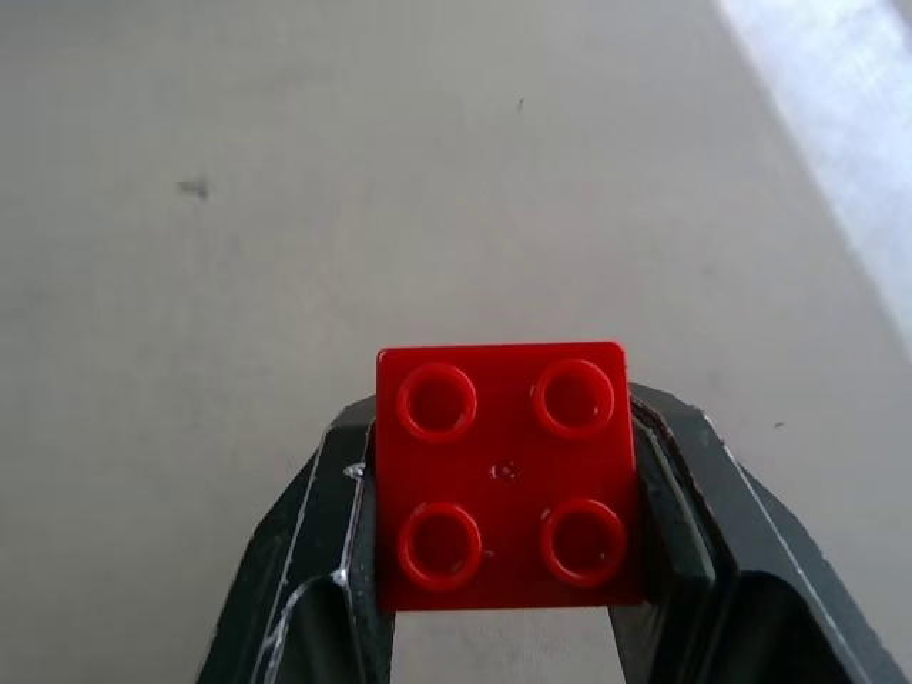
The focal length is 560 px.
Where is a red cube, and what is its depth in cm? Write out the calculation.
Pixel: (508, 506)
Edges: (502, 346), (510, 607)
Size in pixels = √((510 - 502)² + (607 - 346)²) = 261 px
Real size ≈ 3.1 cm
Distance = focal length · real size / size in pixels = 560 · 3.1 / 261 = 6.7 cm
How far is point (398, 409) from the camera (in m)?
0.069
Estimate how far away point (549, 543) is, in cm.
6.6
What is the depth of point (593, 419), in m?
0.069
